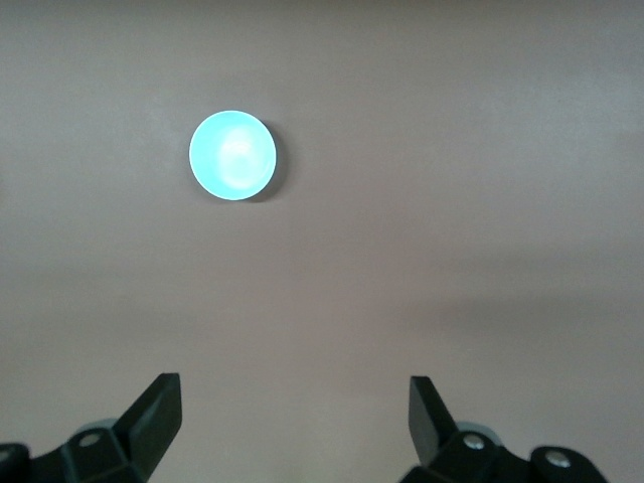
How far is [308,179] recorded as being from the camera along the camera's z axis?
0.575m

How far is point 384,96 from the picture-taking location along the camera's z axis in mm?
550

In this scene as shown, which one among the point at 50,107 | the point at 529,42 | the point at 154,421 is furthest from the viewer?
the point at 50,107

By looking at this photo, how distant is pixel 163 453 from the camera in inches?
5.20

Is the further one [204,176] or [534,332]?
[534,332]

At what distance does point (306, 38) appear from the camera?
0.542 m

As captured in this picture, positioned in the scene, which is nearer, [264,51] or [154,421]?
[154,421]

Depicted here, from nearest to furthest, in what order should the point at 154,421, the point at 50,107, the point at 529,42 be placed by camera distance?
the point at 154,421
the point at 529,42
the point at 50,107

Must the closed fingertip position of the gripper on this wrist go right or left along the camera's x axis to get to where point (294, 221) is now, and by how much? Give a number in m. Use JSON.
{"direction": "left", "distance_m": 0.035}

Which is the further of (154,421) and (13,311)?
(13,311)

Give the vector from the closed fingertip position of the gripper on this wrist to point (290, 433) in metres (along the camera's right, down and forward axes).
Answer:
(-0.046, 0.258, 0.484)

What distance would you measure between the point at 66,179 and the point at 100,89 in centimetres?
14.7

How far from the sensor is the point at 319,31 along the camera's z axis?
0.539 m

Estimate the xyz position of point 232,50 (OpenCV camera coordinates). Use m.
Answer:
(-0.130, -0.273, 0.549)

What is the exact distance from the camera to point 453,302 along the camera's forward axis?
59.7 cm

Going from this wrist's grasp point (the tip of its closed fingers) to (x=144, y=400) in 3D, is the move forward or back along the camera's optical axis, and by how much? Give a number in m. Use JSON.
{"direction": "back", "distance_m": 0.037}

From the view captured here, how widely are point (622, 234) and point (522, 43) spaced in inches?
12.30

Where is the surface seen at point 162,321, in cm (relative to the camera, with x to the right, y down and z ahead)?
(-26.1, 12.6, 62.4)

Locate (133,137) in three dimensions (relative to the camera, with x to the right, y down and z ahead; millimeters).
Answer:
(-285, -157, 576)

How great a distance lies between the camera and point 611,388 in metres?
0.609

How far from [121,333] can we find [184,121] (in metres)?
0.356

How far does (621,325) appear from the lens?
0.591 m

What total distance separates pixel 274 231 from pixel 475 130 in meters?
0.327

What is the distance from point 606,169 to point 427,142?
260 mm

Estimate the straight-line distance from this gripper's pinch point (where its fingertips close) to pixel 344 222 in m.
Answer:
0.431

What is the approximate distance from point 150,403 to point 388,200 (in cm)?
48.8

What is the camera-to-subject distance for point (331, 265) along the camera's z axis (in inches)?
23.44
